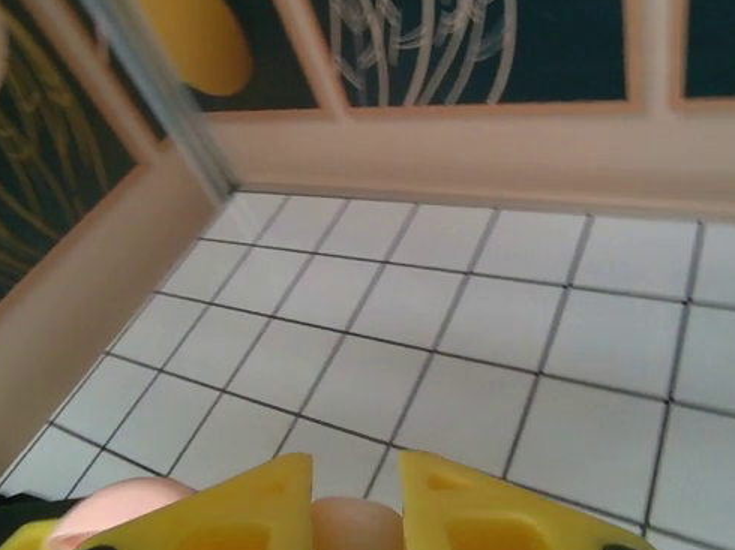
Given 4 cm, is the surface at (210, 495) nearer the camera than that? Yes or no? no
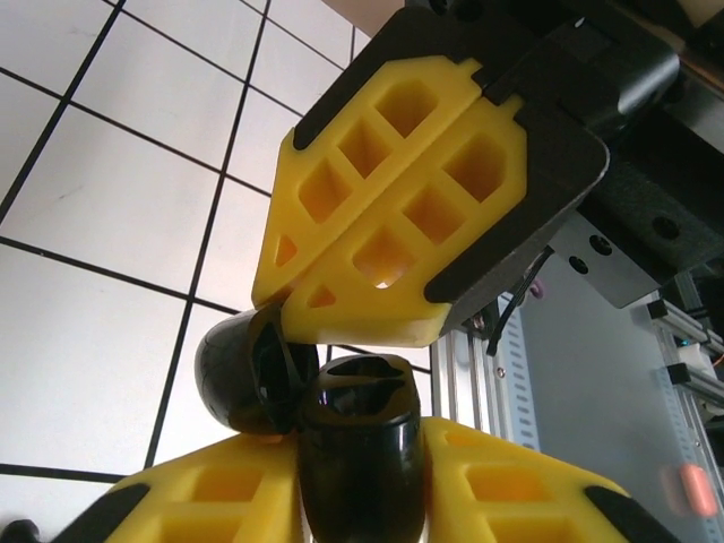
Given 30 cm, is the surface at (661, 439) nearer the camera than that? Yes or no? no
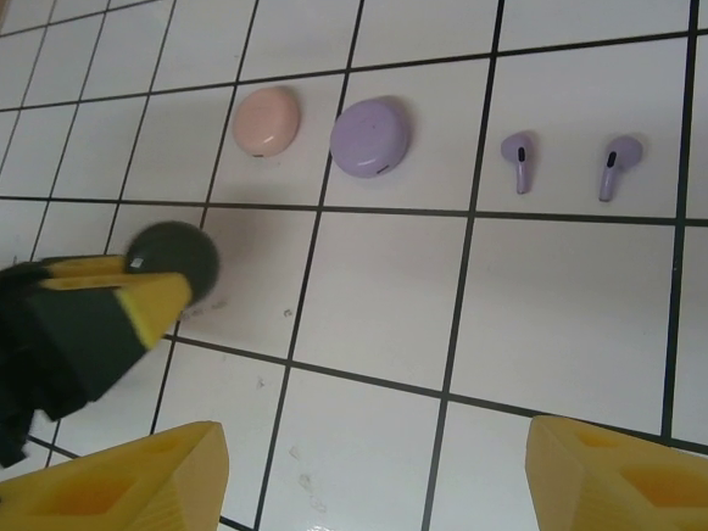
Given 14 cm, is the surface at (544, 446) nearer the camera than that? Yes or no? yes
